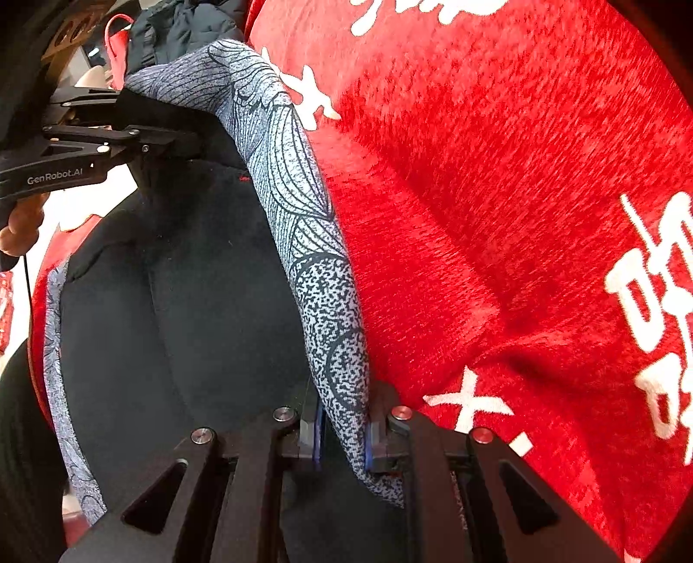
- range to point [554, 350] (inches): 5.5
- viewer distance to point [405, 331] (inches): 7.2
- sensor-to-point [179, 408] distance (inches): 4.9
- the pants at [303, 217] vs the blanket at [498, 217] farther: blanket
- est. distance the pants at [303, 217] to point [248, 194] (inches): 5.2
